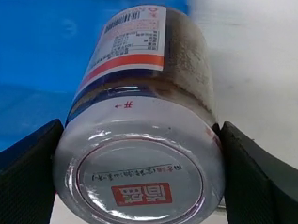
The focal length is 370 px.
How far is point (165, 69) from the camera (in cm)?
13.7
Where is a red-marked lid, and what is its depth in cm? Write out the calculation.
Pixel: (138, 178)
Edges: (54, 165), (222, 165)
Span in the image = 222 − 54 = 168 px
Real span ≈ 5.6 cm
Depth = focal length × real span / span in the image = 370 × 5.6 / 168 = 12.3 cm
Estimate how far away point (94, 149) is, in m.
0.118
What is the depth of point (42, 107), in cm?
32.8
